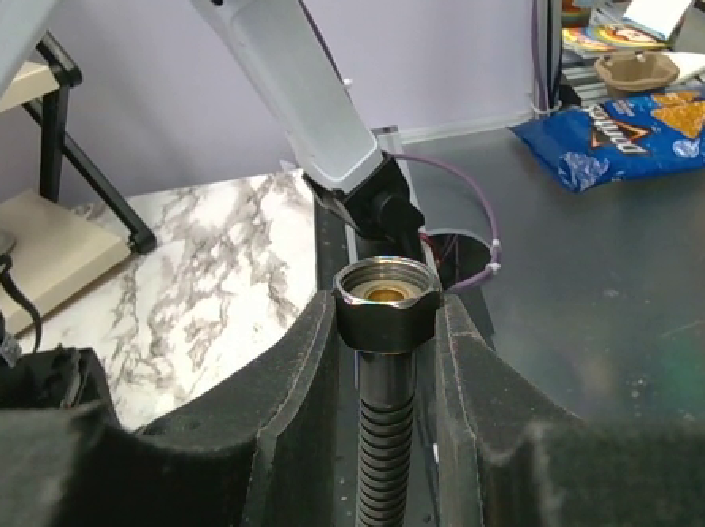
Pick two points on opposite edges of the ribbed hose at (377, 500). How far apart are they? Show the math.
Physical size ≈ 1.2 cm
Opposite edges: (358, 499), (404, 502)
Size in the image = √((404 - 358)² + (502 - 499)²) = 46 px
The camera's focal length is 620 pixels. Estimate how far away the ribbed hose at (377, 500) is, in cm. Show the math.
Distance from the camera = focal length × physical size / size in the image = 620 × 1.2 / 46 = 16.2 cm
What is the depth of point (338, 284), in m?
0.14
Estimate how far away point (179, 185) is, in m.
0.89
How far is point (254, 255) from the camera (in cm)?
69.6
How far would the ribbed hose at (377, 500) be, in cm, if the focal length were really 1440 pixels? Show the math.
Distance from the camera = focal length × physical size / size in the image = 1440 × 1.2 / 46 = 37.6 cm
